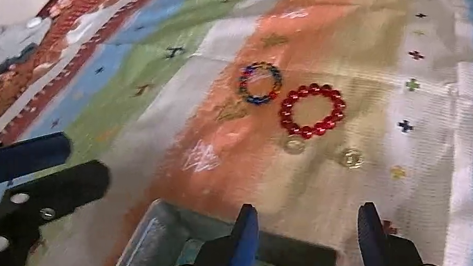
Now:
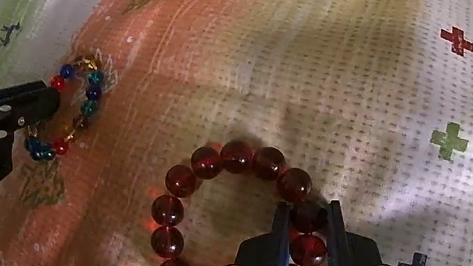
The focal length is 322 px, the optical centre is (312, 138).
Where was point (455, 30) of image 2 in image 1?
[415, 52]
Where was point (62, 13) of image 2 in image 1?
[221, 44]
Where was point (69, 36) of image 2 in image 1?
[232, 55]
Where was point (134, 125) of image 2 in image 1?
[287, 86]
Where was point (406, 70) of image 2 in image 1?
[394, 65]
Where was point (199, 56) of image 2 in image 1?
[313, 63]
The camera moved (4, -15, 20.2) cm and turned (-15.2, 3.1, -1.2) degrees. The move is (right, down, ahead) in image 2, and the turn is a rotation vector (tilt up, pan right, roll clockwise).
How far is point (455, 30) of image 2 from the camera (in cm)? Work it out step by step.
Same point in image 1: (415, 52)
Lens distortion: too large to triangulate
Depth by eye ≈ 15.1 cm
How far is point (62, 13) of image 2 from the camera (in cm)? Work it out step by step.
Same point in image 1: (221, 44)
Lens distortion: too large to triangulate
Depth by eye ≈ 17.3 cm
